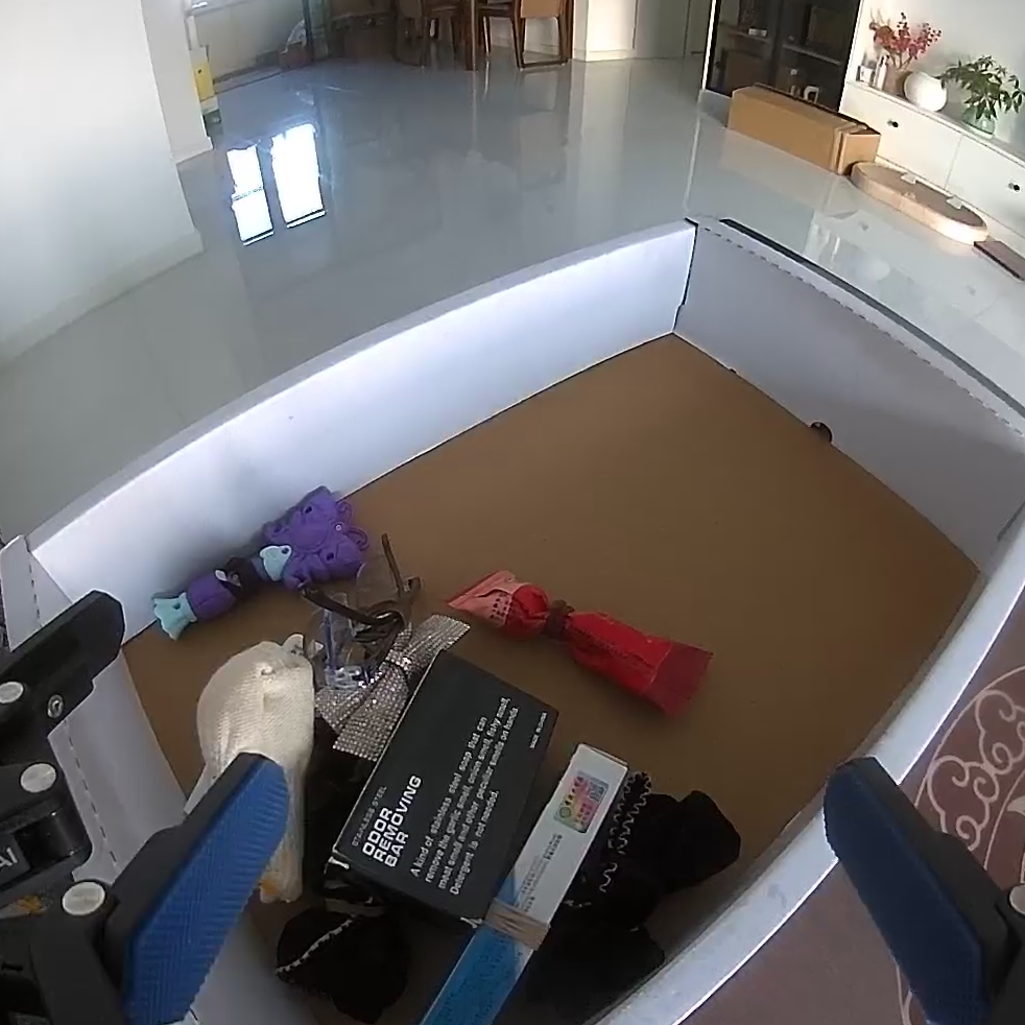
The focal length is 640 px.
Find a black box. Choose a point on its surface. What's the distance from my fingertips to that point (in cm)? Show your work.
Where the fingertips would meet: pixel (556, 753), depth ≈ 12.9 cm
Black box: pixel (433, 823), depth ≈ 21.8 cm
Ahead = object depth − fingertip depth = 21.8 − 12.9 = 8.9 cm
Right of the fingertips ≈ -4.4 cm
Down from the fingertips ≈ 5.3 cm
Distance = √(ahead² + right² + down²) = √(8.9² + (-4.4)² + 5.3²) = 11.3 cm
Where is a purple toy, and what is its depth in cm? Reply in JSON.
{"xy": [317, 544], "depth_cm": 32.9}
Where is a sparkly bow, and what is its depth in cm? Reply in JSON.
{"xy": [363, 714], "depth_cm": 24.5}
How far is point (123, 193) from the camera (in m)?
1.326
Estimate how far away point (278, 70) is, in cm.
339.3
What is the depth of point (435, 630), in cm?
28.6
